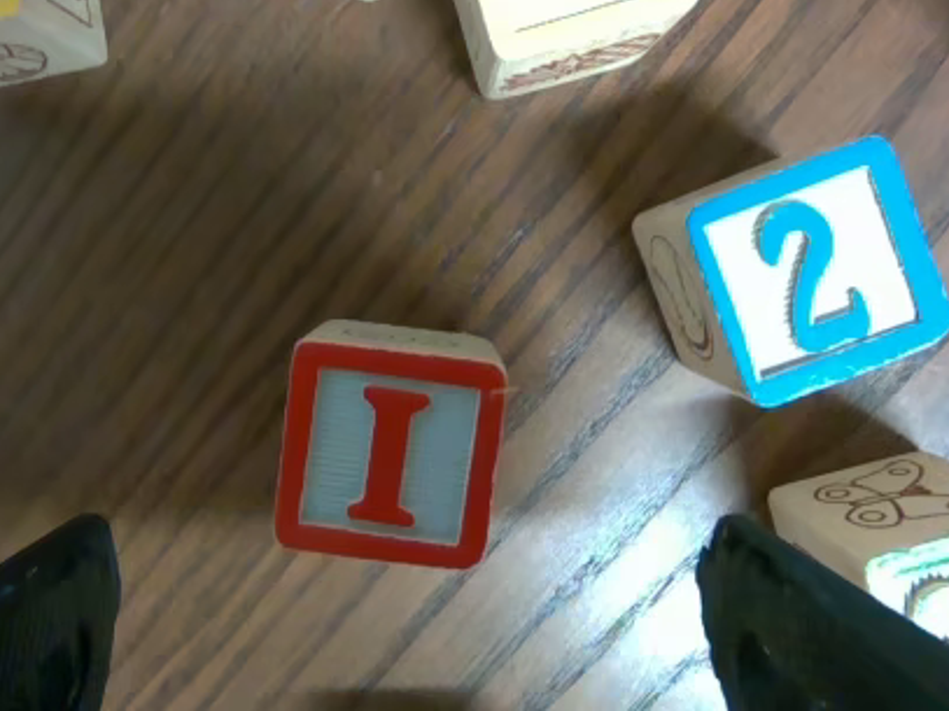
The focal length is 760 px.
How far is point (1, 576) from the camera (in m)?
0.08
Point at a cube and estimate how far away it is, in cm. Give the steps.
Location: (786, 257)
Edges: (754, 168), (834, 382)
Span in the image = √((834 − 754)² + (382 − 168)²) = 228 px
Physical span ≈ 3.1 cm
Distance = focal length × physical span ÷ span in the image = 760 × 3.1 ÷ 228 = 10.3 cm
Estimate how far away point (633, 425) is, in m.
0.14
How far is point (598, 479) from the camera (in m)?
0.14
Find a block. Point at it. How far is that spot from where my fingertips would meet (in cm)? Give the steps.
Where the fingertips would meet: at (394, 560), depth ≈ 9.5 cm
Block: at (392, 427), depth ≈ 10.5 cm
Ahead = object depth − fingertip depth = 10.5 − 9.5 = 1.0 cm
Right of the fingertips ≈ 0.0 cm
Down from the fingertips ≈ -1.5 cm
Straight-line distance = √(ahead² + right² + down²) = √(1.0² + 0.0² + (-1.5)²) = 1.8 cm
